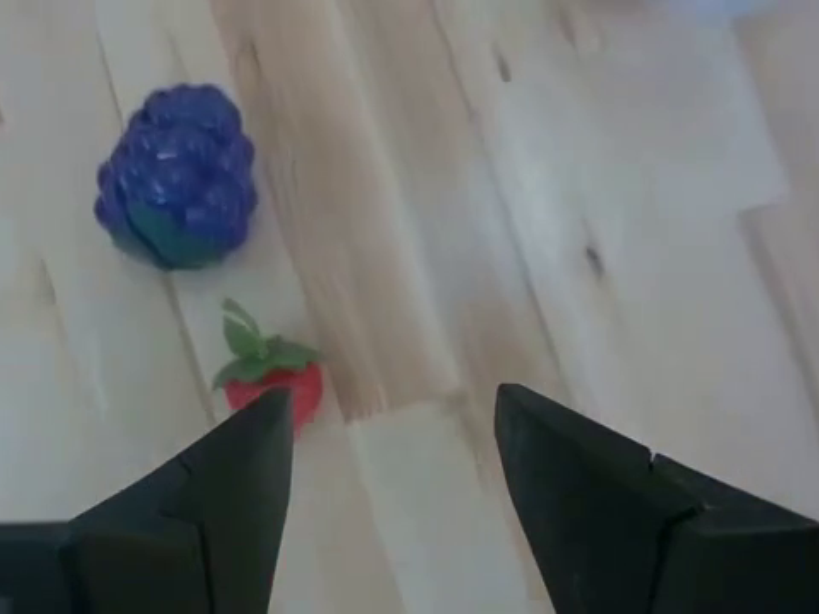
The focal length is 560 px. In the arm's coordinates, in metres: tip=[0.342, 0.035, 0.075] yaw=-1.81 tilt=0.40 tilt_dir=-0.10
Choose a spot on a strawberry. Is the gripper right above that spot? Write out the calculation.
Strawberry: pixel (275, 364)
Where the gripper would land: (387, 371)
Error right in the image: about -0.035 m
Error up in the image: about 0.005 m
Image right, in the arm's axes = (cos(yaw), sin(yaw)) = (cos(-1.81), sin(-1.81)) = (-0.237, -0.972)
Image up, in the arm's axes = (-sin(yaw), cos(yaw)) = (0.972, -0.237)
Move = error right * image right + error up * image up = -0.035 * (-0.237, -0.972) + 0.005 * (0.972, -0.237) = (0.013, 0.033) m
Goal = tip + move = (0.342, 0.035) + (0.013, 0.033) = (0.355, 0.068) m
Length of the move = sqrt(0.013^2 + 0.033^2) = 0.035 m
Lined up (within 0.02 m)? 0.035 >= 0.02, so no
